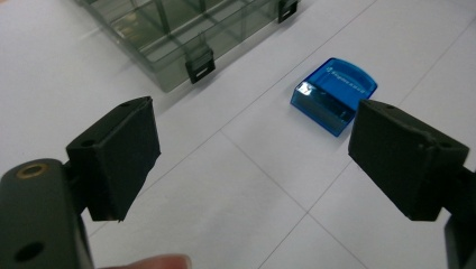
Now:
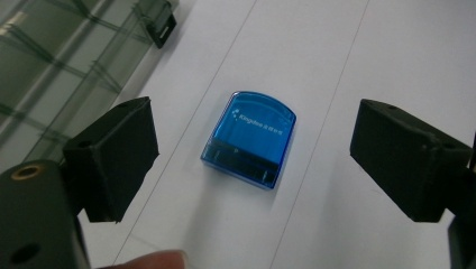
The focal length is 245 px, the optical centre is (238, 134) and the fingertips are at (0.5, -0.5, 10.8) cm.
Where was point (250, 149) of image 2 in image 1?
[335, 94]
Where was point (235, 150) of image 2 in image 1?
[322, 93]
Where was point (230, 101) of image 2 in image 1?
[325, 63]
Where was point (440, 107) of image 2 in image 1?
out of view
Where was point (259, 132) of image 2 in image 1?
[345, 86]
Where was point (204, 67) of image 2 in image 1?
[308, 44]
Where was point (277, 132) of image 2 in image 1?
[360, 91]
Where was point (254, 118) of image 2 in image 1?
[343, 76]
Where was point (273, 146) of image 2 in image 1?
[354, 99]
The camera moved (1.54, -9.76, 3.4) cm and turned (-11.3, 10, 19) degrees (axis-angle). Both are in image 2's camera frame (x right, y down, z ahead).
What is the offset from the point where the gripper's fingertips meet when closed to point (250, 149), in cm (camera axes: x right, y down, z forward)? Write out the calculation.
Match in image 1: (335, 94)
Lens distortion: small
Without the rotation = (335, 94) rotated by (11.3, -10, -19) degrees = (267, 22)
Disparity in y = 22 - 149 = -127 px
Pixels from centre = 22 - 134 = -112 px
Depth = (focal length * move down - pixels from centre * move ahead) / disparity = (245 * (-9.76) - (-112) * 3.4) / (-127) = (-2391.2 - (-380.8)) / (-127) = -2010.4 / (-127) = 15.8 cm
Right of the camera = (x - centre x) * depth / focal length = (250 - 238) * 15.8 / 245 = 0.8 cm
Down from the camera = (y - centre y) * depth / focal length = (149 - 134) * 15.8 / 245 = 1.0 cm
From the fingertips = (right, down, depth) - fingertips = (0.8, 1.0, 15.8) - (0.5, -0.5, 10.8) = (0.3, 1.5, 5.0) cm
Would the fingertips close on that exact spot? no
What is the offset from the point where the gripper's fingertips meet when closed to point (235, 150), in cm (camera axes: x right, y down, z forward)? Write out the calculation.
Match in image 1: (322, 93)
Lens distortion: small
Without the rotation = (322, 93) rotated by (11.3, -10, -19) degrees = (255, 25)
Disparity in y = 25 - 150 = -125 px
Pixels from centre = 25 - 134 = -109 px
Depth = (focal length * move down - pixels from centre * move ahead) / disparity = (245 * (-9.76) - (-109) * 3.4) / (-125) = (-2391.2 - (-370.6)) / (-125) = -2020.6 / (-125) = 16.2 cm
Right of the camera = (x - centre x) * depth / focal length = (235 - 238) * 16.2 / 245 = -0.2 cm
Down from the camera = (y - centre y) * depth / focal length = (150 - 134) * 16.2 / 245 = 1.1 cm
From the fingertips = (right, down, depth) - fingertips = (-0.2, 1.1, 16.2) - (0.5, -0.5, 10.8) = (-0.7, 1.6, 5.4) cm
Would the fingertips close on that exact spot? no
